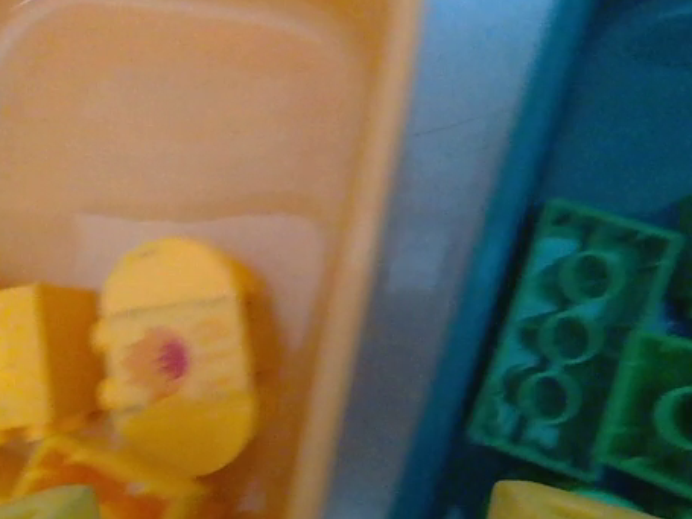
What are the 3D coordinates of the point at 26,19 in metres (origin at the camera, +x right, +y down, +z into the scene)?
(-0.107, -0.081, 0.193)

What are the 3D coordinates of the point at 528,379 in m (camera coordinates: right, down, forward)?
(0.045, 0.030, 0.153)

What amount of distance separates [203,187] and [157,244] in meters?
0.038

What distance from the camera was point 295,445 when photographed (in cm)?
17.4

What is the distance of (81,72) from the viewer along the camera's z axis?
0.193 metres

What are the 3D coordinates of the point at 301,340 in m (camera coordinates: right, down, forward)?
(-0.013, 0.024, 0.177)

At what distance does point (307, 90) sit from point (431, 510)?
0.130 metres

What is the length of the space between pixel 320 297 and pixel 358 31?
79mm

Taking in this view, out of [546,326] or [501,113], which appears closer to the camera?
[546,326]

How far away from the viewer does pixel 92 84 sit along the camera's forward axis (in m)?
0.193

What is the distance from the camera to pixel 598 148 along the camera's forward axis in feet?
0.584

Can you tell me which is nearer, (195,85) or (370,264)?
(370,264)

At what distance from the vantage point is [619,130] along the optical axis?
178 millimetres

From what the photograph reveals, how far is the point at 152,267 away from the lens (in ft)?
0.503

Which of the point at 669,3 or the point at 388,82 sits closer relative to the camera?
the point at 388,82

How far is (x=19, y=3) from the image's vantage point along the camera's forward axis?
0.621 feet

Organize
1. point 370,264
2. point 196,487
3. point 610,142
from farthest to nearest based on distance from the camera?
point 610,142 → point 196,487 → point 370,264

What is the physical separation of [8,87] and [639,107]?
0.197 m

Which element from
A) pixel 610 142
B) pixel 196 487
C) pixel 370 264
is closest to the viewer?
pixel 370 264

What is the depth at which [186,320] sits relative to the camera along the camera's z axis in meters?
0.151

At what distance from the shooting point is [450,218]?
18.3cm

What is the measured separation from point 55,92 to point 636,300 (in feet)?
0.609

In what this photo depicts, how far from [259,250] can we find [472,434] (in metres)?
0.081
